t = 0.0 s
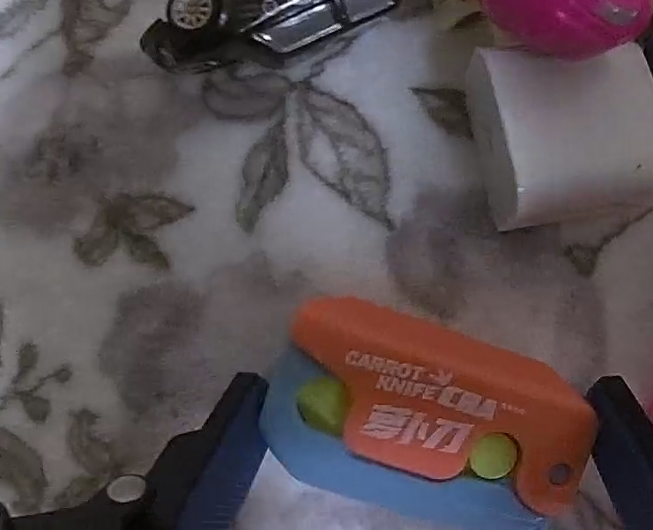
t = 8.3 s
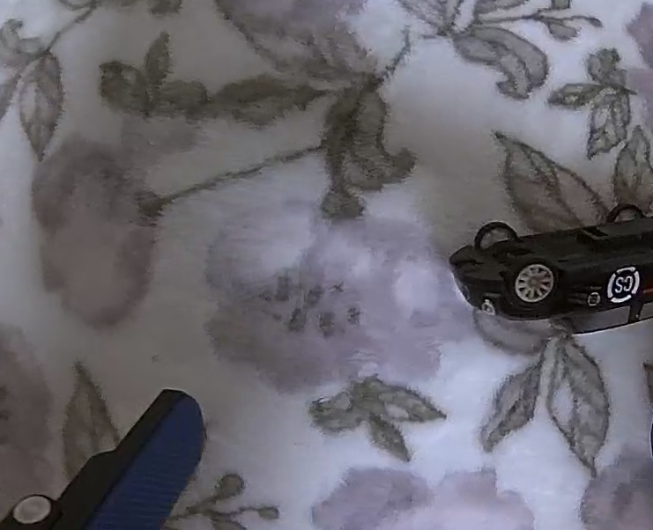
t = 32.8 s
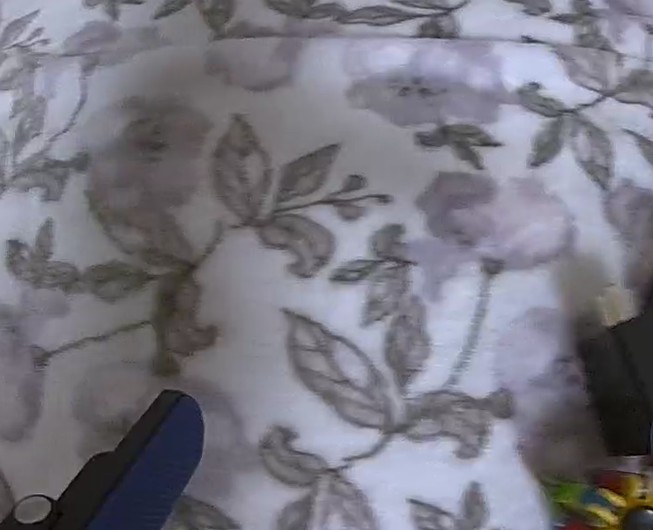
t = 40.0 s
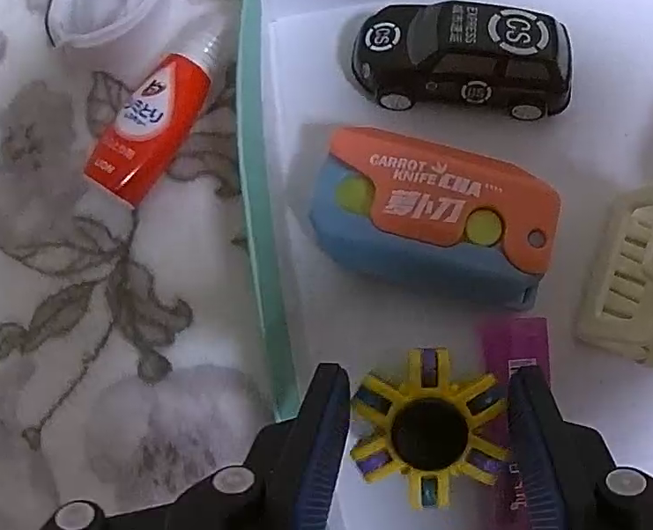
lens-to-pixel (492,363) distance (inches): 5.9
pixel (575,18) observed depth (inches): 6.9
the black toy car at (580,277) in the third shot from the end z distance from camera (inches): 4.8
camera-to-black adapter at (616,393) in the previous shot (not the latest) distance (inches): 6.9
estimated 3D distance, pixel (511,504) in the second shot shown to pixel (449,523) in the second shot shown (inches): 0.8
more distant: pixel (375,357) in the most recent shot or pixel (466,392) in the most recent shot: pixel (375,357) in the most recent shot
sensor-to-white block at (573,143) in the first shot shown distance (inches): 4.1
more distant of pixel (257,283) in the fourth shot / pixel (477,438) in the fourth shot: pixel (257,283) in the fourth shot
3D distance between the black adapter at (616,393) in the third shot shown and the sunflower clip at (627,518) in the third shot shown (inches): 1.9
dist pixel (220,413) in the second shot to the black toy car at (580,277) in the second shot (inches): 4.2
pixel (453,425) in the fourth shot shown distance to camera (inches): 4.6
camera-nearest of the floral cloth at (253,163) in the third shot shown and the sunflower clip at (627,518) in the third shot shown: sunflower clip
